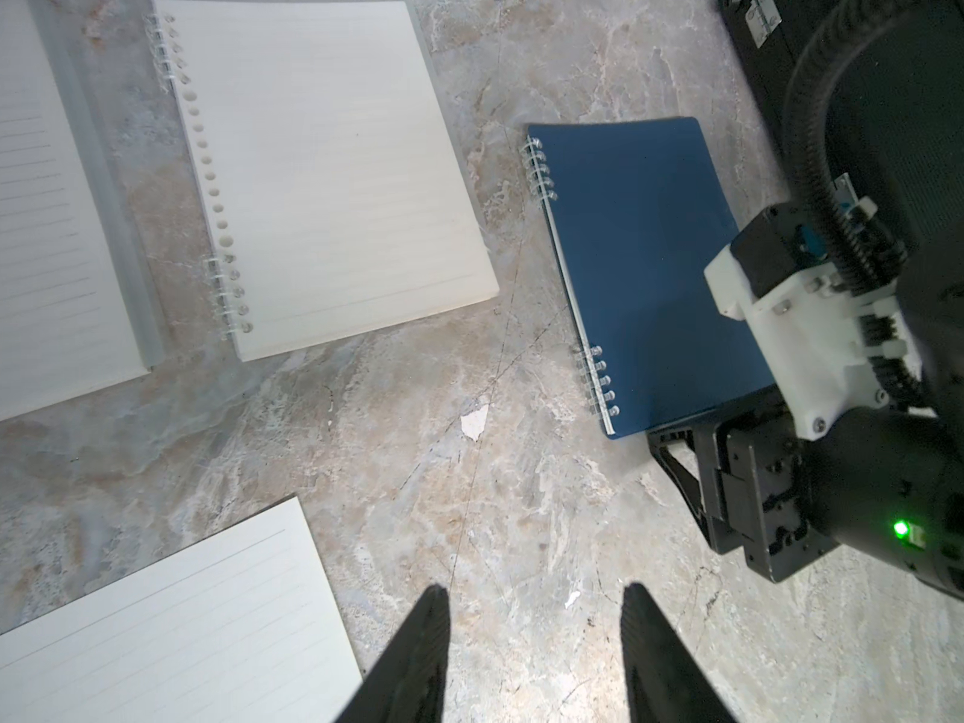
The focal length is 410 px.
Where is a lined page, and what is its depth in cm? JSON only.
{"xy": [338, 209], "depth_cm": 24.8}
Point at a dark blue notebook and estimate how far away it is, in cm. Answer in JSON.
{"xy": [640, 217], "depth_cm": 30.2}
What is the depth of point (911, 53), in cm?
31.9
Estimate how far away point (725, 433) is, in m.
0.184
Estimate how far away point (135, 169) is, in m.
0.226
